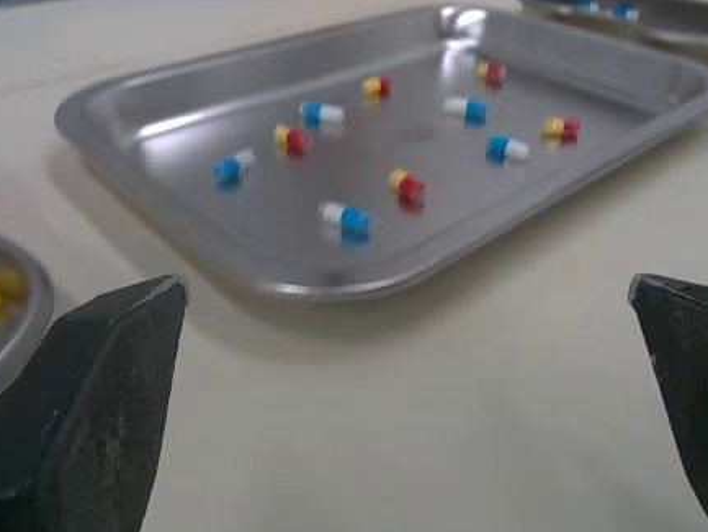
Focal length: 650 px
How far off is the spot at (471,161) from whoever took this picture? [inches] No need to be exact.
12

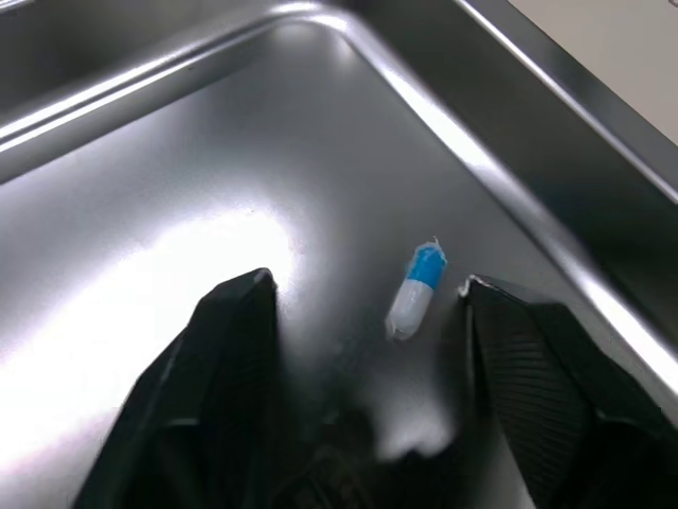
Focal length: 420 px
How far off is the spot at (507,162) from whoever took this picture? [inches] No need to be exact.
5

